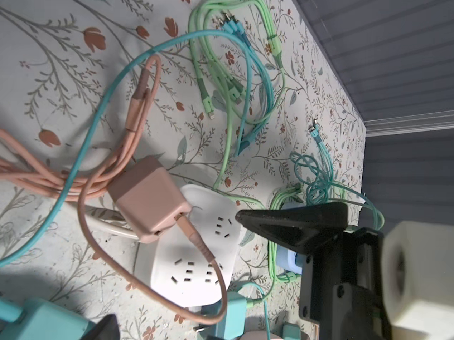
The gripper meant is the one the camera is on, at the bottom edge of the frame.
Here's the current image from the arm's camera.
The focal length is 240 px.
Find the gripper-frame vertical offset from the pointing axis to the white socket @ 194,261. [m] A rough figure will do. The gripper should go 0.06 m down.
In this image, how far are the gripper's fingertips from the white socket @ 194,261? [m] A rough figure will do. Around 0.12 m, I'd say.
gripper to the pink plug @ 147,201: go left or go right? Left.
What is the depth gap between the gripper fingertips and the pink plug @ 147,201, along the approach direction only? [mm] 84 mm in the pointing direction.
